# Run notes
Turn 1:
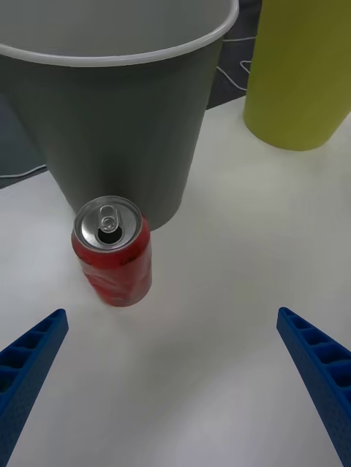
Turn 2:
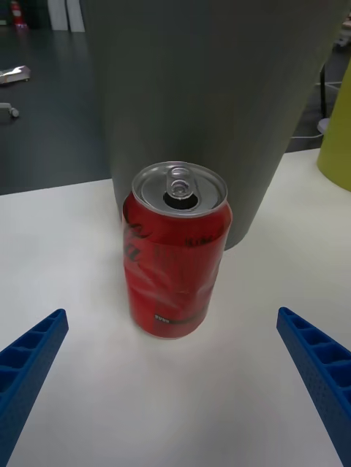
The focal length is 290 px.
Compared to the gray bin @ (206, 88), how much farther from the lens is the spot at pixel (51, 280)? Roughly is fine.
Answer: 83 mm
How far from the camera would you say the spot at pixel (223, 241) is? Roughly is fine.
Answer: 167 mm
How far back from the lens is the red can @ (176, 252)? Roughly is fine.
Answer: 154 mm
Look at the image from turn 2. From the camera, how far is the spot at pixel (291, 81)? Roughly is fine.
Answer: 183 mm
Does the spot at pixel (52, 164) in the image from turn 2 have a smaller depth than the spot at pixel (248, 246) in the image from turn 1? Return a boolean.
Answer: False
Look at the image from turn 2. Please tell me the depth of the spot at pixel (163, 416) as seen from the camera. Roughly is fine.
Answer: 187 mm
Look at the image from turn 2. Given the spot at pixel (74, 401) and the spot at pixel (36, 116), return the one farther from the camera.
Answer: The spot at pixel (36, 116)
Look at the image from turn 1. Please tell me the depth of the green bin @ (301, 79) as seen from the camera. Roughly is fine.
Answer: 371 mm
